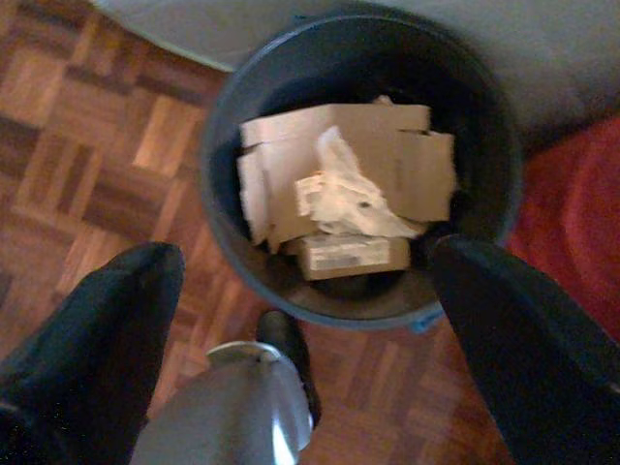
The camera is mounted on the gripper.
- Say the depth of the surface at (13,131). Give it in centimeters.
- About 68.0cm
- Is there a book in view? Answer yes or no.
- No
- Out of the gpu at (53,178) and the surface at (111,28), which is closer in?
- Not visible
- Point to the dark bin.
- (361,184)
